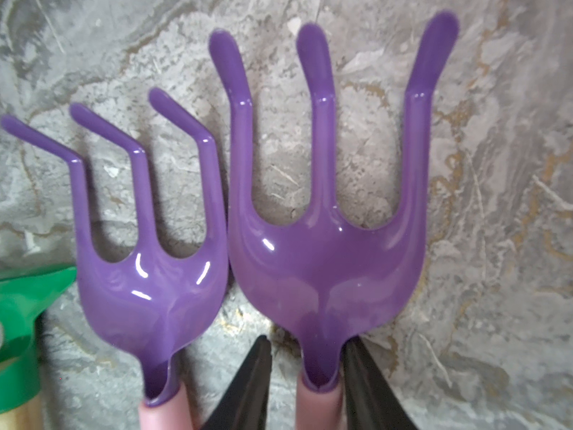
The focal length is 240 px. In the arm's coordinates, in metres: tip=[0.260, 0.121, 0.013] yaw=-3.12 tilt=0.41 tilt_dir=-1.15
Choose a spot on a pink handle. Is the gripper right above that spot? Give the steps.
Pink handle: pixel (319, 411)
Going straight down, the gripper lands at: (311, 348)
Error right in the picture ≈ 0.006 m
Error up in the picture ≈ -0.012 m
Picture right, in the arm's axes = (cos(yaw), sin(yaw)) = (cos(-3.12), sin(-3.12)) = (-1.000, -0.022)
Picture up, in the arm's axes = (-sin(yaw), cos(yaw)) = (0.022, -1.000)
Move = error right × picture right + error up × picture up = 0.006 × (-1.000, -0.022) + (-0.012) × (0.022, -1.000) = (-0.006, 0.012) m
Goal = tip + move = (0.260, 0.121) + (-0.006, 0.012) = (0.254, 0.133) m
Distance to move = √((-0.006)² + 0.012²) = 0.013 m
Lined up (within 0.02 m)? 0.013 < 0.02, so yes
